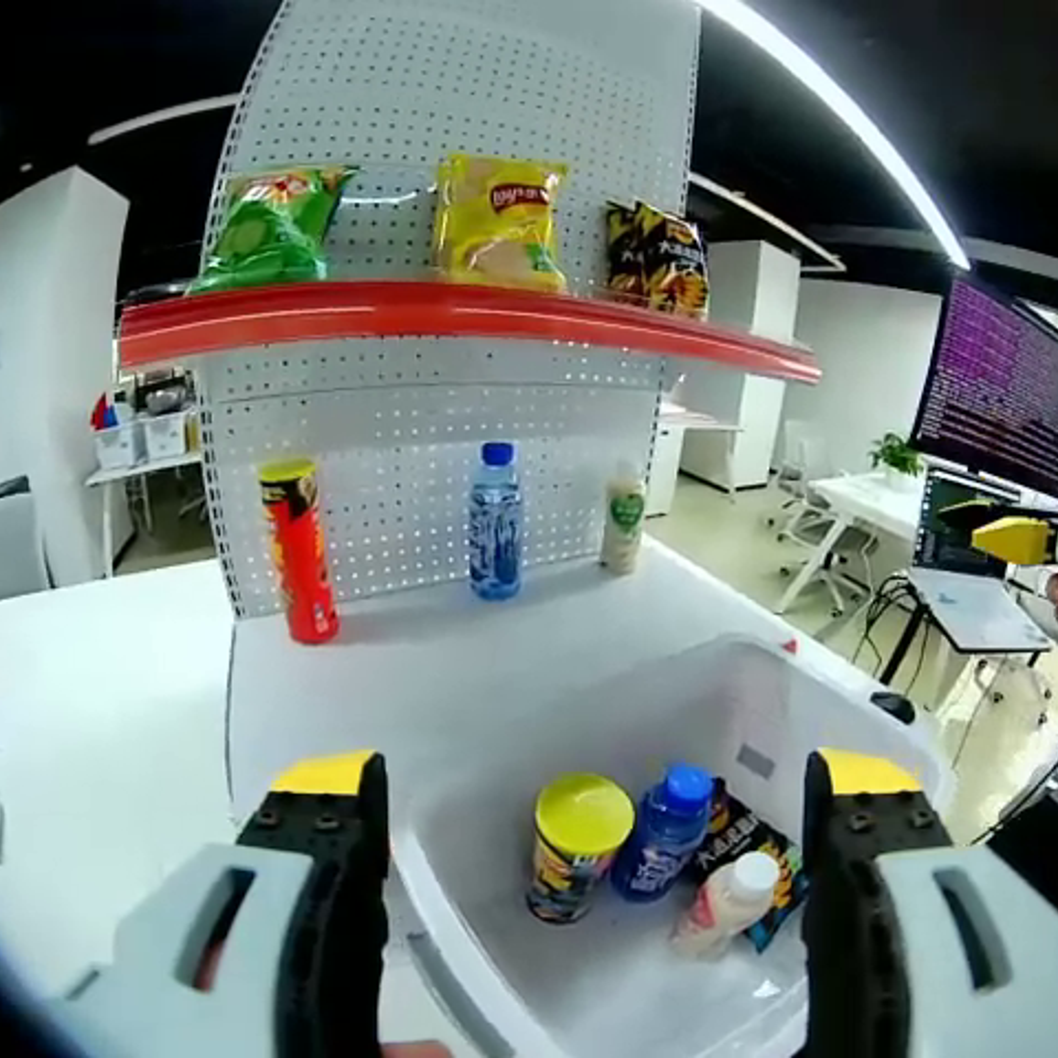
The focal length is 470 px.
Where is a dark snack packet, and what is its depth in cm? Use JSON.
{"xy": [735, 827], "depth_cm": 42.8}
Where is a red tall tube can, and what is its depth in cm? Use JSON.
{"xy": [287, 483], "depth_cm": 39.7}
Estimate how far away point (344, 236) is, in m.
0.408
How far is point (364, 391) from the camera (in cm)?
51.1
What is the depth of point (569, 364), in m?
0.655
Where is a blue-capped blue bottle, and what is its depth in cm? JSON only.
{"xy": [494, 516], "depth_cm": 57.7}
